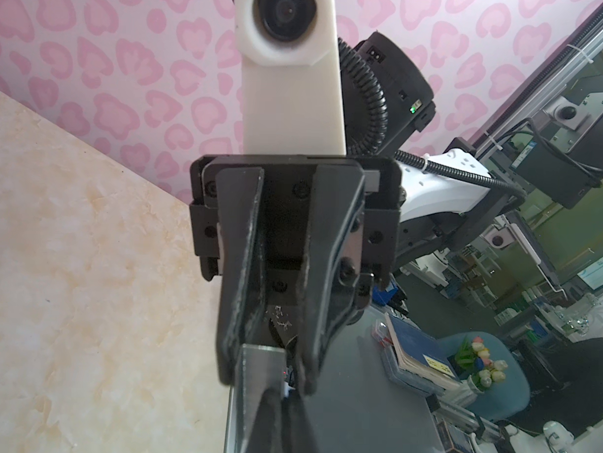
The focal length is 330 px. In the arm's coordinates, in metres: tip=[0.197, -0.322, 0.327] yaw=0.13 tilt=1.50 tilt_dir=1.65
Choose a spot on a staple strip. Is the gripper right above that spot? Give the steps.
Staple strip: at (263, 364)
Where the gripper would land: (277, 410)
Error right in the image ≈ -0.012 m
Error up in the image ≈ 0.005 m
Image right, in the arm's axes = (cos(yaw), sin(yaw)) = (cos(0.13), sin(0.13)) = (0.992, 0.130)
Image up, in the arm's axes = (-sin(yaw), cos(yaw)) = (-0.130, 0.992)
Move = error right × image right + error up × image up = -0.012 × (0.992, 0.130) + 0.005 × (-0.130, 0.992) = (-0.013, 0.003) m
New position = tip + move = (0.197, -0.322) + (-0.013, 0.003) = (0.184, -0.319) m
Length of the move = √((-0.013)² + 0.003²) = 0.013 m
Lined up (within 0.02 m)? 0.013 < 0.02, so yes
